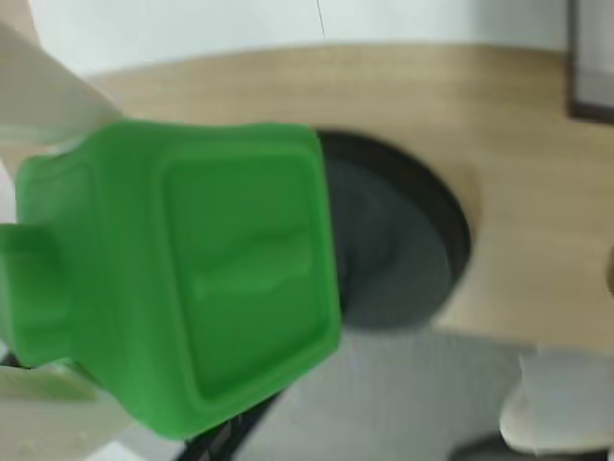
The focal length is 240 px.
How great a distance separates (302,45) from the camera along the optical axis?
0.22 m

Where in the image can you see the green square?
(212, 279)

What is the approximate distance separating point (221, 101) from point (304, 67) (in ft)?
0.43

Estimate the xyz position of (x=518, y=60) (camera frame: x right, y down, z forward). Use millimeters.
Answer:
(134, -105, 142)

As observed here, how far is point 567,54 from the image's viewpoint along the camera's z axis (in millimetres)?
129

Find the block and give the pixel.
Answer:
(230, 259)

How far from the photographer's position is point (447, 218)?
18.4cm

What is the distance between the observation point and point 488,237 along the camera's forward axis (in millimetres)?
179

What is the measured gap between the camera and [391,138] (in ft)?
0.65

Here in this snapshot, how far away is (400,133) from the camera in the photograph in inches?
7.61

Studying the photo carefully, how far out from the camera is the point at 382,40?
18.1 cm

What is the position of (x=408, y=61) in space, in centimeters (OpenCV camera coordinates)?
(8.1, -12.6, 17.5)

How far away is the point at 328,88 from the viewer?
0.22 metres

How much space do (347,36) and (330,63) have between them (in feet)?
0.08
